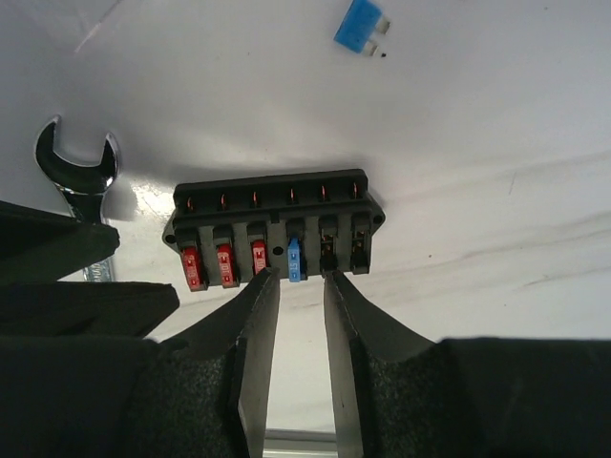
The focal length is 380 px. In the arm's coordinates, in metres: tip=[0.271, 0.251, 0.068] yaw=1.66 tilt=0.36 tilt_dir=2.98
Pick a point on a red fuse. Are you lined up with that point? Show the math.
Red fuse: pixel (223, 253)
Where the gripper would land: (290, 238)
Error right in the image ≈ -0.032 m
Error up in the image ≈ -0.004 m
Image right, in the arm's axes = (cos(yaw), sin(yaw)) = (cos(1.66), sin(1.66)) = (-0.089, 0.996)
Image up, in the arm's axes = (-sin(yaw), cos(yaw)) = (-0.996, -0.089)
Move = error right · image right + error up · image up = -0.032 · (-0.089, 0.996) + (-0.004) · (-0.996, -0.089) = (0.007, -0.032) m
Target = tip + move = (0.271, 0.251) + (0.007, -0.032) = (0.278, 0.219) m
Distance to move = √(0.007² + (-0.032)²) = 0.033 m
Lined up (within 0.02 m)? 0.033 ≥ 0.02, so no
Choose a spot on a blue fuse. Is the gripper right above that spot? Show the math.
Blue fuse: pixel (293, 250)
Where the gripper would land: (290, 238)
Error right in the image ≈ 0.001 m
Error up in the image ≈ -0.005 m
Image right, in the arm's axes = (cos(yaw), sin(yaw)) = (cos(1.66), sin(1.66)) = (-0.089, 0.996)
Image up, in the arm's axes = (-sin(yaw), cos(yaw)) = (-0.996, -0.089)
Move = error right · image right + error up · image up = 0.001 · (-0.089, 0.996) + (-0.005) · (-0.996, -0.089) = (0.005, 0.001) m
Target = tip + move = (0.271, 0.251) + (0.005, 0.001) = (0.276, 0.252) m
Distance to move = √(0.005² + 0.001²) = 0.005 m
Lined up (within 0.02 m)? 0.005 < 0.02, so yes
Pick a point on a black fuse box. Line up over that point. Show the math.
Black fuse box: pixel (304, 224)
Where the gripper would land: (290, 238)
Error right in the image ≈ 0.007 m
Error up in the image ≈ 0.005 m
Image right, in the arm's axes = (cos(yaw), sin(yaw)) = (cos(1.66), sin(1.66)) = (-0.089, 0.996)
Image up, in the arm's axes = (-sin(yaw), cos(yaw)) = (-0.996, -0.089)
Move = error right · image right + error up · image up = 0.007 · (-0.089, 0.996) + 0.005 · (-0.996, -0.089) = (-0.006, 0.007) m
Target = tip + move = (0.271, 0.251) + (-0.006, 0.007) = (0.265, 0.258) m
Distance to move = √((-0.006)² + 0.007²) = 0.009 m
Lined up before moving (within 0.02 m)? 0.009 < 0.02, so yes
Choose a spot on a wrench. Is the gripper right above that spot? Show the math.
Wrench: pixel (83, 186)
Where the gripper would land: (290, 238)
Error right in the image ≈ -0.094 m
Error up in the image ≈ 0.023 m
Image right, in the arm's axes = (cos(yaw), sin(yaw)) = (cos(1.66), sin(1.66)) = (-0.089, 0.996)
Image up, in the arm's axes = (-sin(yaw), cos(yaw)) = (-0.996, -0.089)
Move = error right · image right + error up · image up = -0.094 · (-0.089, 0.996) + 0.023 · (-0.996, -0.089) = (-0.015, -0.096) m
Target = tip + move = (0.271, 0.251) + (-0.015, -0.096) = (0.256, 0.155) m
Distance to move = √((-0.015)² + (-0.096)²) = 0.097 m
Lined up (within 0.02 m)? 0.097 ≥ 0.02, so no
